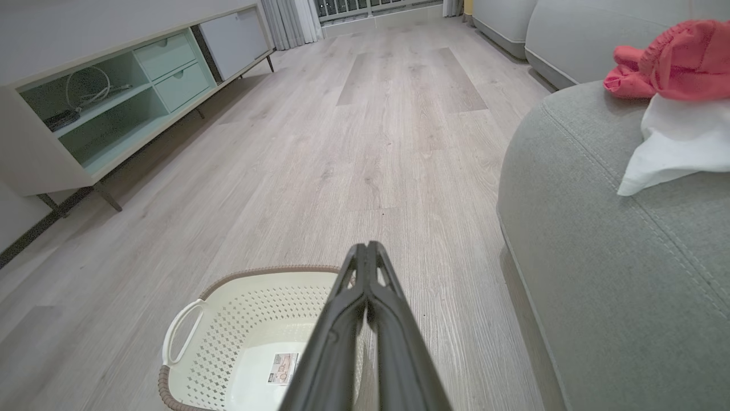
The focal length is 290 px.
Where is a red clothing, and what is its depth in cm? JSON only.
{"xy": [680, 69], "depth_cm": 22.9}
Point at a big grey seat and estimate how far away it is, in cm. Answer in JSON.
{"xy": [622, 257], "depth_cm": 24.3}
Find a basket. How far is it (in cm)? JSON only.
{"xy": [257, 309], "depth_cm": 56.7}
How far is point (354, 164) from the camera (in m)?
1.091
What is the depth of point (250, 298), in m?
0.552
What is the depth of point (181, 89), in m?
1.504
